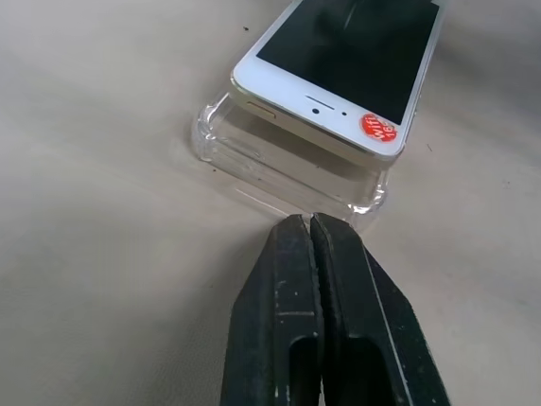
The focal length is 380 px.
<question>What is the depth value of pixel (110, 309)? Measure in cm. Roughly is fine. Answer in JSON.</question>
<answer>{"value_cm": 9}</answer>
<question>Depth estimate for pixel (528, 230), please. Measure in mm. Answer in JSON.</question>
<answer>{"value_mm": 126}</answer>
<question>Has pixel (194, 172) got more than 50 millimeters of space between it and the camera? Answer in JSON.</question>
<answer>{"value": true}</answer>
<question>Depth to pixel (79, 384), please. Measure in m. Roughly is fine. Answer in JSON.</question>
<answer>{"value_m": 0.08}</answer>
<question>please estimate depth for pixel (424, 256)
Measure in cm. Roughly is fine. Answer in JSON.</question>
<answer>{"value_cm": 11}</answer>
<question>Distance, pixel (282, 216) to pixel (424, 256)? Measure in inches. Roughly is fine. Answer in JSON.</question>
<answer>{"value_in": 2}</answer>
